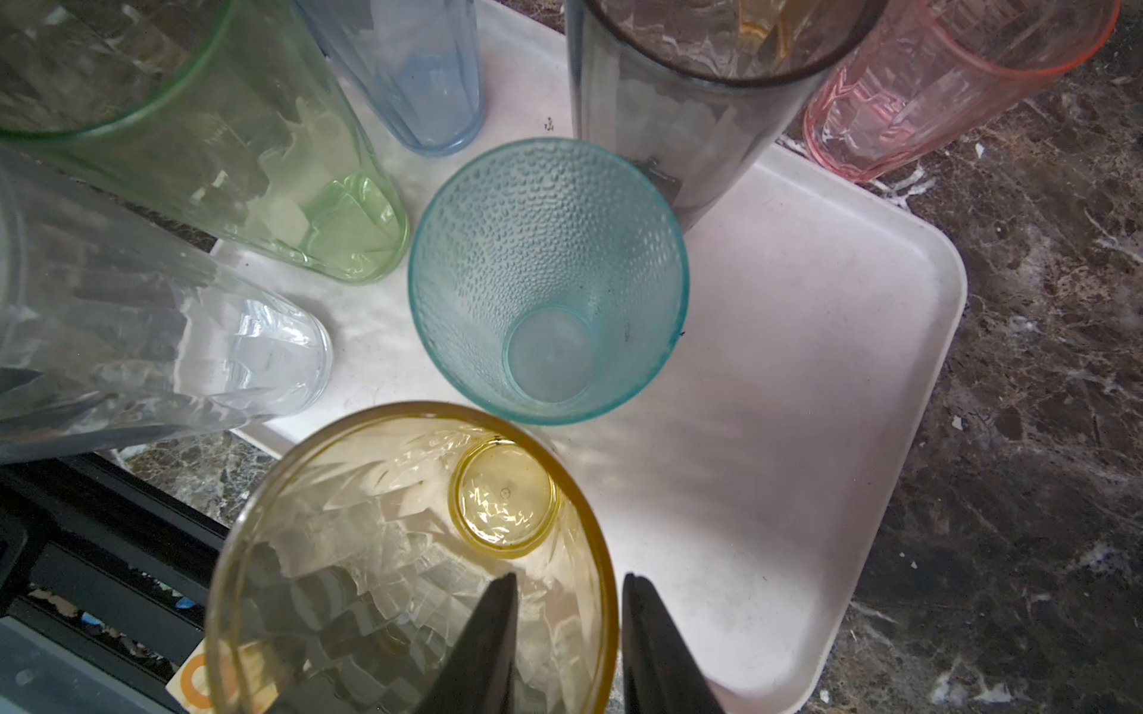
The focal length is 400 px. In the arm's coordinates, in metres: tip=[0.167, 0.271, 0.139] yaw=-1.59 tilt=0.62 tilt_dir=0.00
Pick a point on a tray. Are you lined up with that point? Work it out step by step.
Tray: at (736, 474)
Where the gripper would land if lowered vertically: (571, 503)
Error right in the image ≈ 0.091 m
Error up in the image ≈ 0.015 m
Image right, in the arm's axes = (cos(yaw), sin(yaw)) = (cos(-1.59), sin(-1.59)) = (-0.019, -1.000)
Image up, in the arm's axes = (-sin(yaw), cos(yaw)) = (1.000, -0.019)
Move = error right · image right + error up · image up = 0.091 · (-0.019, -1.000) + 0.015 · (1.000, -0.019) = (0.013, -0.091) m
New position = tip + move = (0.167, 0.271) + (0.013, -0.091) = (0.180, 0.180) m
Distance to move = √(0.013² + (-0.091)²) = 0.092 m
Lined up (within 0.02 m)? 0.092 ≥ 0.02, so no
